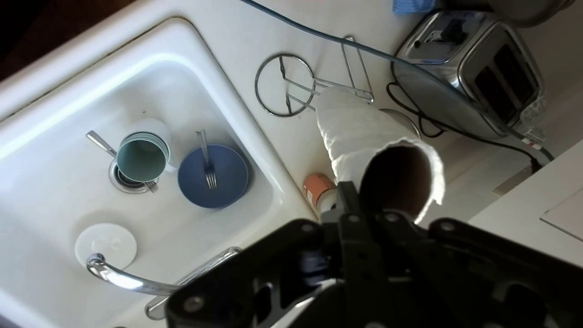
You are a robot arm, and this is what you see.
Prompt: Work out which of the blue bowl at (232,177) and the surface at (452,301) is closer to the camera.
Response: the surface at (452,301)

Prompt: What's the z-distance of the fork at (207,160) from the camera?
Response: 0.828 m

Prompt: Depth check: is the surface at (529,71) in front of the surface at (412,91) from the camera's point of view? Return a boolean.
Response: true

